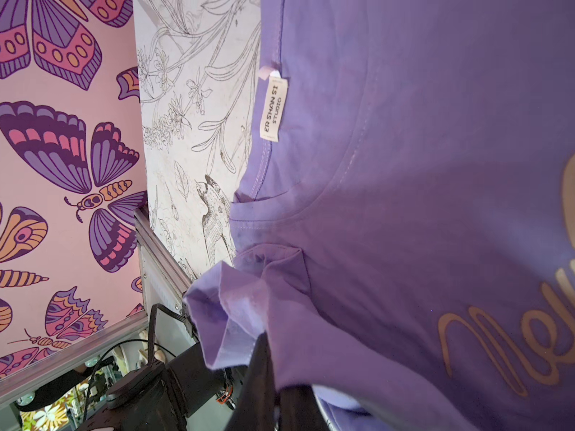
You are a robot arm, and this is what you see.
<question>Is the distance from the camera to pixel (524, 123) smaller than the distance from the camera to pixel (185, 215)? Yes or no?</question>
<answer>Yes</answer>
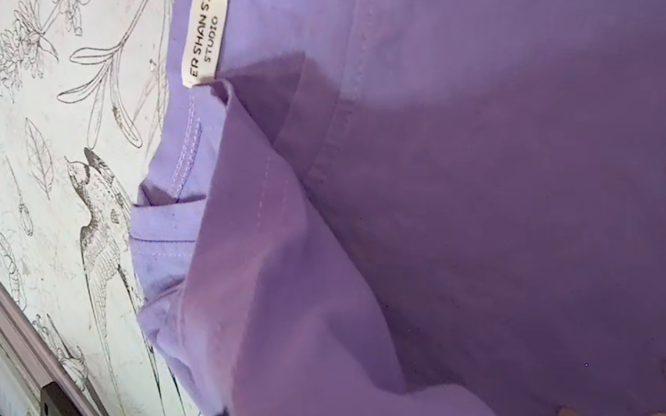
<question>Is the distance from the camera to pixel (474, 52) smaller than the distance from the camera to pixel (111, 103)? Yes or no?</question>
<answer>Yes</answer>
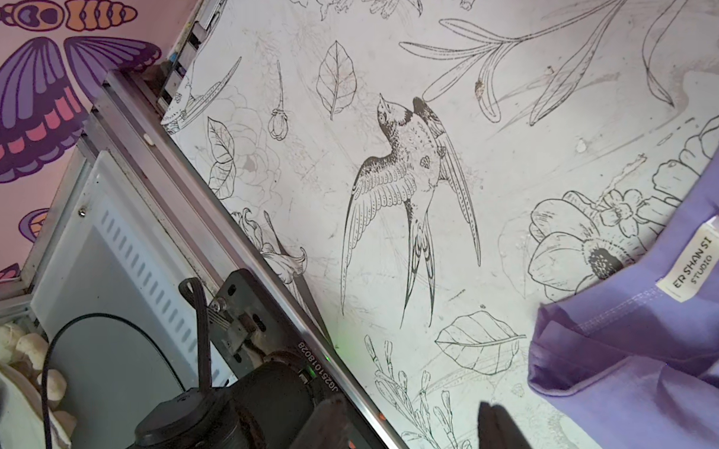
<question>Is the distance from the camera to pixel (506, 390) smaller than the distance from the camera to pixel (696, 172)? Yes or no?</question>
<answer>No</answer>
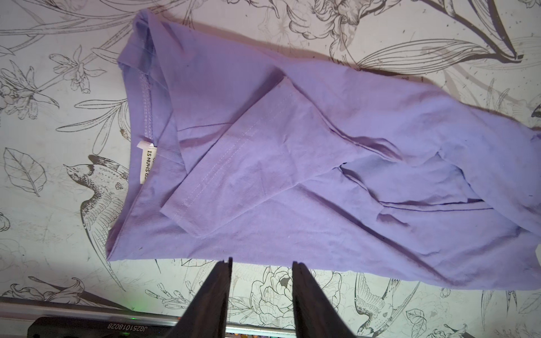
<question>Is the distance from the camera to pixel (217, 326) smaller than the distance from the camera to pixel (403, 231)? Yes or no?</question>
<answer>Yes</answer>
